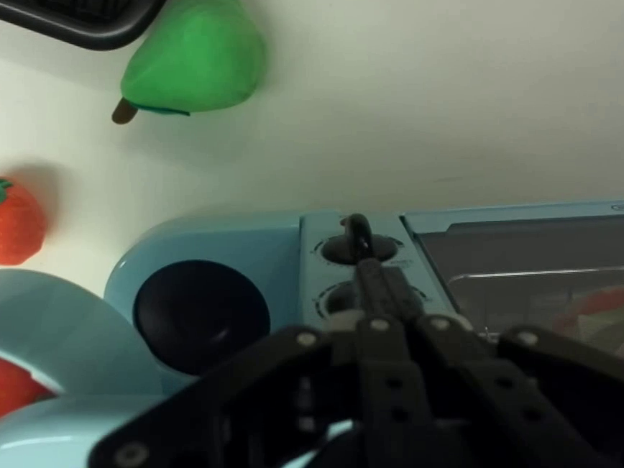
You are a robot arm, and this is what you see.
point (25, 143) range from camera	33.1 centimetres
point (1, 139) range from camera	33.0 centimetres
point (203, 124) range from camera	32.8 centimetres
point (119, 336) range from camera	20.4 centimetres
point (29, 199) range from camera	32.6 centimetres
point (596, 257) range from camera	27.4 centimetres
